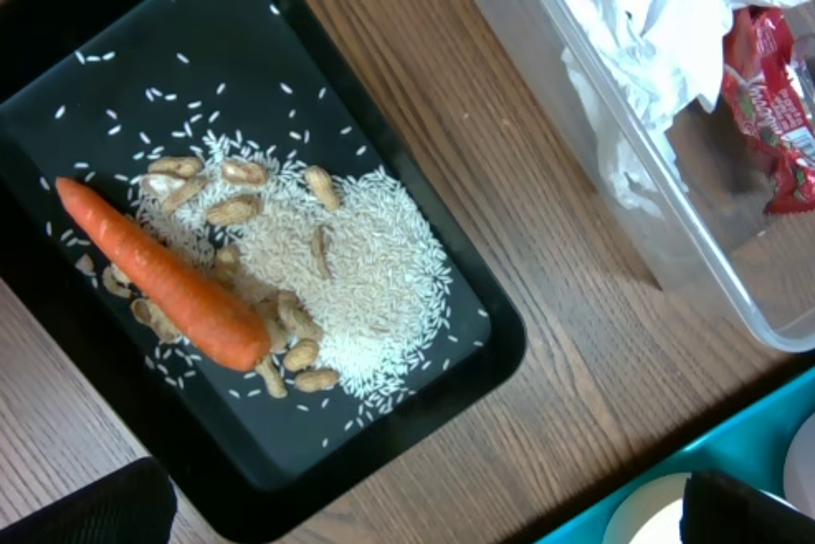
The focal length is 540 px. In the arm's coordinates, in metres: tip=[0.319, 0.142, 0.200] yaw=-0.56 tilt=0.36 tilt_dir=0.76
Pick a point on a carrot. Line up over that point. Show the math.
Carrot: at (224, 328)
Spot straight below the gripper: (393, 321)
Offset right in the image ≈ -0.082 m
Offset up in the image ≈ 0.001 m
Image right, in the arm's axes = (cos(yaw), sin(yaw)) = (cos(-0.56), sin(-0.56)) = (0.847, -0.531)
Image up, in the arm's axes = (-sin(yaw), cos(yaw)) = (0.531, 0.847)
Move = offset right * image right + offset up * image up = -0.082 * (0.847, -0.531) + 0.001 * (0.531, 0.847) = (-0.069, 0.044) m
New position = tip + move = (0.319, 0.142) + (-0.069, 0.044) = (0.250, 0.186) m
Length of the move = sqrt((-0.069)^2 + 0.044^2) = 0.082 m
Lined up before moving (within 0.02 m)? 0.082 >= 0.02, so no
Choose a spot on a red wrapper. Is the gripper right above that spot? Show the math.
Red wrapper: at (800, 164)
Spot straight below the gripper: (393, 321)
Offset right in the image ≈ 0.185 m
Offset up in the image ≈ 0.082 m
Image right, in the arm's axes = (cos(yaw), sin(yaw)) = (cos(-0.56), sin(-0.56)) = (0.847, -0.531)
Image up, in the arm's axes = (-sin(yaw), cos(yaw)) = (0.531, 0.847)
Move = offset right * image right + offset up * image up = 0.185 * (0.847, -0.531) + 0.082 * (0.531, 0.847) = (0.200, -0.029) m
New position = tip + move = (0.319, 0.142) + (0.200, -0.029) = (0.519, 0.113) m
Length of the move = sqrt(0.200^2 + (-0.029)^2) = 0.202 m
Lined up (within 0.02 m)? 0.202 >= 0.02, so no
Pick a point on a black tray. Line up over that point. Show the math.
Black tray: at (28, 33)
Spot straight below the gripper: (393, 321)
Offset right in the image ≈ -0.173 m
Offset up in the image ≈ 0.139 m
Image right, in the arm's axes = (cos(yaw), sin(yaw)) = (cos(-0.56), sin(-0.56)) = (0.847, -0.531)
Image up, in the arm's axes = (-sin(yaw), cos(yaw)) = (0.531, 0.847)
Move = offset right * image right + offset up * image up = -0.173 * (0.847, -0.531) + 0.139 * (0.531, 0.847) = (-0.073, 0.210) m
New position = tip + move = (0.319, 0.142) + (-0.073, 0.210) = (0.246, 0.352) m
Length of the move = sqrt((-0.073)^2 + 0.210^2) = 0.222 m
Lined up before moving (within 0.02 m)? 0.222 >= 0.02, so no
